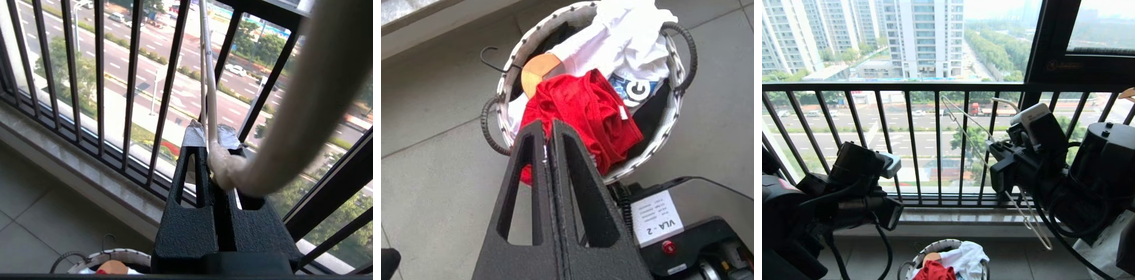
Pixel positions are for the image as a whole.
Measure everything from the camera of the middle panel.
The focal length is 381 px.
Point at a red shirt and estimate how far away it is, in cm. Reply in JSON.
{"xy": [588, 110], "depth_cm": 69.1}
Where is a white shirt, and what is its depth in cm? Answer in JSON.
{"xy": [623, 37], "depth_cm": 75.0}
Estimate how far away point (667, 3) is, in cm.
109.9
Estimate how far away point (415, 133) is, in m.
1.189
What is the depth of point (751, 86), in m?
1.085
